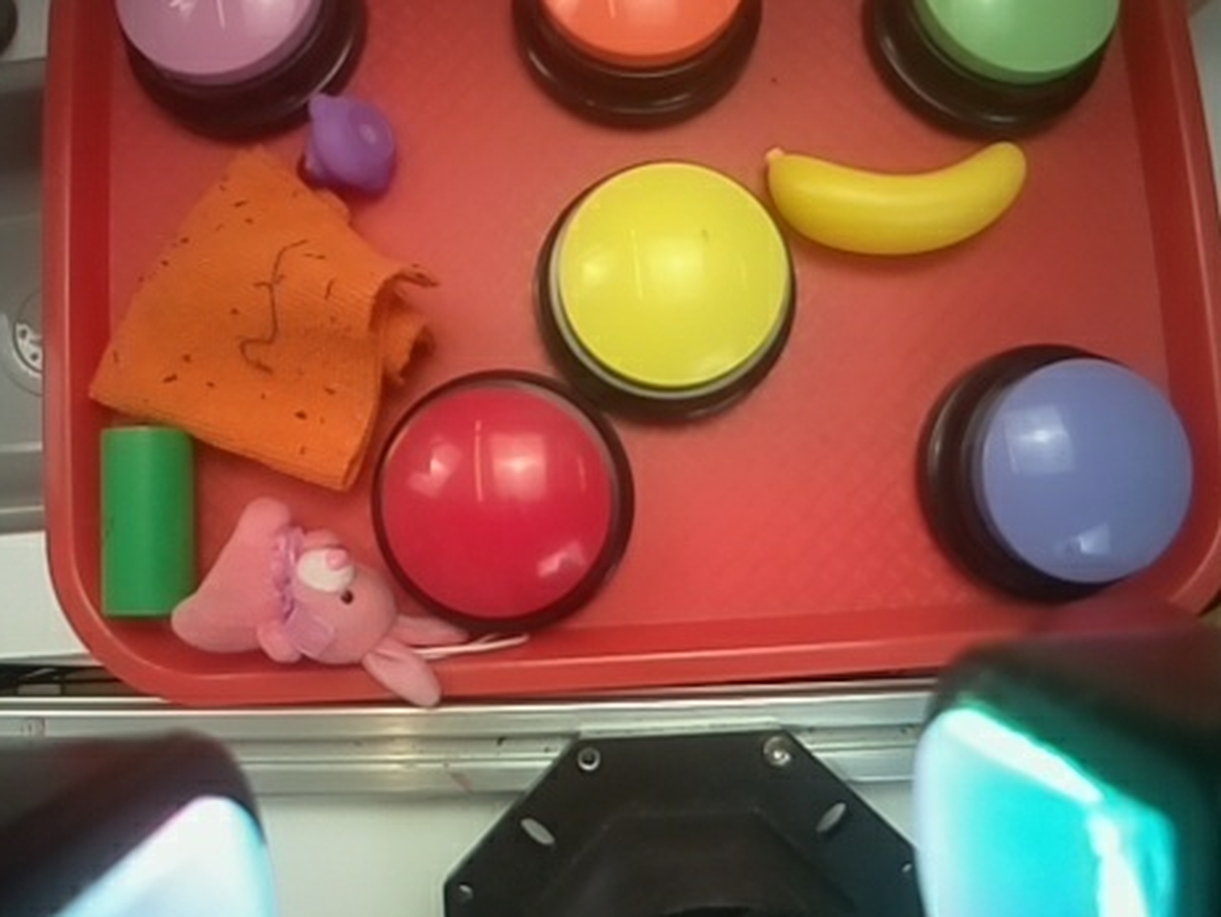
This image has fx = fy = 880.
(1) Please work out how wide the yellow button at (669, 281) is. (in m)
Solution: I'd say 0.080 m.
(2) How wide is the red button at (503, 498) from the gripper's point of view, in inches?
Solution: Best guess: 3.2 in.
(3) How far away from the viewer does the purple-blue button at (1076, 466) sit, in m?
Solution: Approximately 0.266 m.
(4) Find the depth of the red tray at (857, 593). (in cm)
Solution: 29.6 cm, roughly.
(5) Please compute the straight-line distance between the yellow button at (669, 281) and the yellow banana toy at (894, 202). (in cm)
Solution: I'd say 8.1 cm.
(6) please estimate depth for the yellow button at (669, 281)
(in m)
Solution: Close to 0.271 m.
